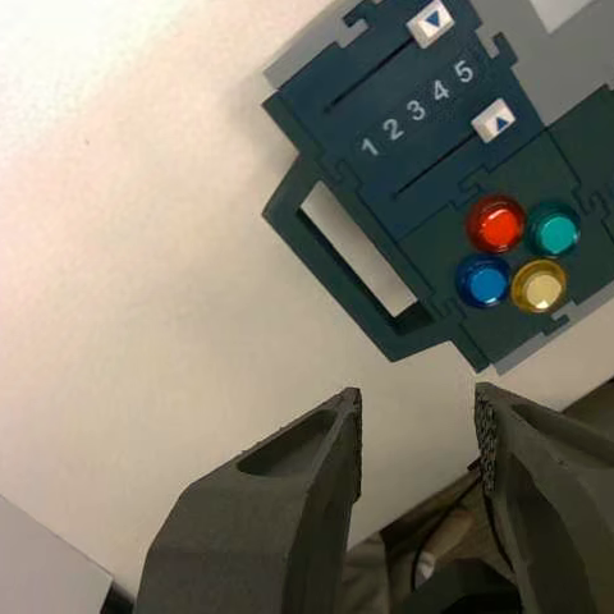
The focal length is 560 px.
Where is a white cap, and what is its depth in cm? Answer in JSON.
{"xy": [495, 120], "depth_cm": 27.4}
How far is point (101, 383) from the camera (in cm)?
42.0
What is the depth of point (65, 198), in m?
0.366
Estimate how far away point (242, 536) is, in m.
0.060
